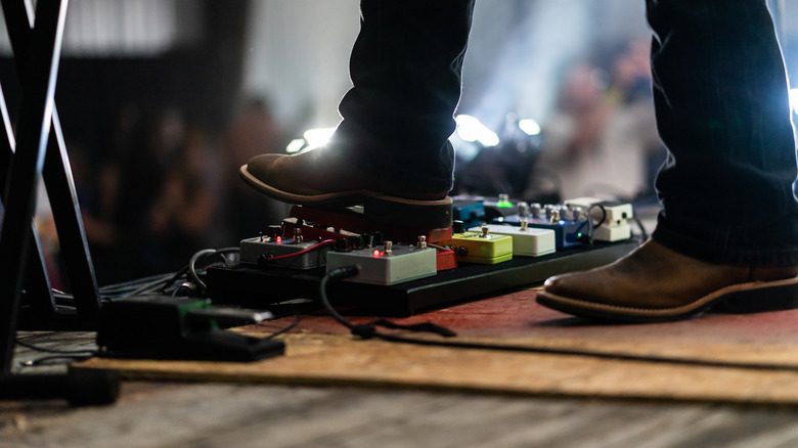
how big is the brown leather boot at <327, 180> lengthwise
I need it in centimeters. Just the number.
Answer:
29
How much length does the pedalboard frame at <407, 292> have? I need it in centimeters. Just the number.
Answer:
57
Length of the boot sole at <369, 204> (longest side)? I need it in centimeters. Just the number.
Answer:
29
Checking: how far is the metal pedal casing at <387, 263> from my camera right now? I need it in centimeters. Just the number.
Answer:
161
